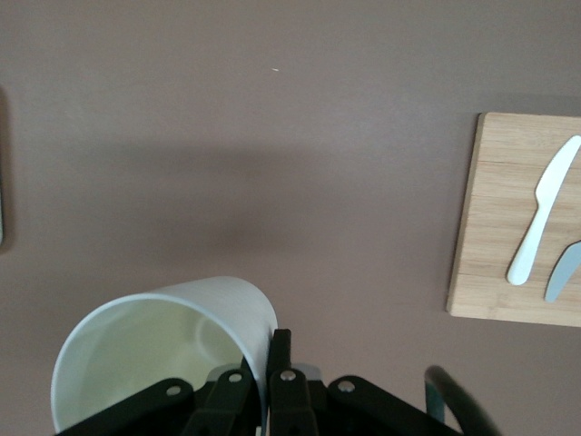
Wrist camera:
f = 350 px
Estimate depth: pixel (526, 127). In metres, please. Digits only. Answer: 0.373
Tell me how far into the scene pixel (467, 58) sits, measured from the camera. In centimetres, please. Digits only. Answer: 37.2
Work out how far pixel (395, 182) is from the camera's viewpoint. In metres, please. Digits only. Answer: 0.404
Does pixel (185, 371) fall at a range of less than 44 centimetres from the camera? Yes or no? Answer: Yes
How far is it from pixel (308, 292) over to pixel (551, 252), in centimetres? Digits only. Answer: 28.6
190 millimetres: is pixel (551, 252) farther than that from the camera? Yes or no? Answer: Yes
